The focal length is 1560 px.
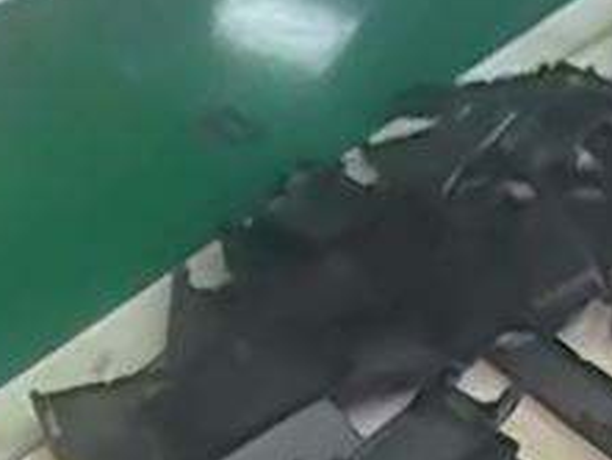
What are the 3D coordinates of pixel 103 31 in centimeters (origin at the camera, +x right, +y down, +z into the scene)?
(-21.1, -20.6, 163.2)

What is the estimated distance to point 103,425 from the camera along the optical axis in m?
0.676

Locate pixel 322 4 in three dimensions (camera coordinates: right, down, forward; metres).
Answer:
(0.022, -0.306, 2.136)

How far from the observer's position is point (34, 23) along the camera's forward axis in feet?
5.420

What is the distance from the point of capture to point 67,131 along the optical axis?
5.550ft

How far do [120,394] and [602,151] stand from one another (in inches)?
15.08

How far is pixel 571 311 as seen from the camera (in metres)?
0.799

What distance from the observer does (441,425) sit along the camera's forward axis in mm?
708

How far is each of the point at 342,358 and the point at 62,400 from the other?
0.139m

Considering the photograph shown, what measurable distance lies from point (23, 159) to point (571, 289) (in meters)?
1.024

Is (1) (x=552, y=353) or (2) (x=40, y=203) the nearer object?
(1) (x=552, y=353)

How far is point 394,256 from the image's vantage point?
32.46 inches

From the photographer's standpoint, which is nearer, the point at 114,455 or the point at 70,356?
the point at 114,455

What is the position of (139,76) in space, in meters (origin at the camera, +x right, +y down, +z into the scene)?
(-0.174, -0.160, 1.632)

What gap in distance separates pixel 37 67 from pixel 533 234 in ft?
3.015

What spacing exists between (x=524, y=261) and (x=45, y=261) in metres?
1.030

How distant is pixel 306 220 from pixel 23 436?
23.4cm

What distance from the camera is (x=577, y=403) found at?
752mm

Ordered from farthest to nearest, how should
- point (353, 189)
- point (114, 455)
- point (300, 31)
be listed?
point (300, 31)
point (353, 189)
point (114, 455)

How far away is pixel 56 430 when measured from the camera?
670mm

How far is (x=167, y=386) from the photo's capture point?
70.5 cm

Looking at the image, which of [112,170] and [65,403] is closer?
[65,403]

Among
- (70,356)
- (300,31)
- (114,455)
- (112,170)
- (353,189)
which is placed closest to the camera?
(114,455)
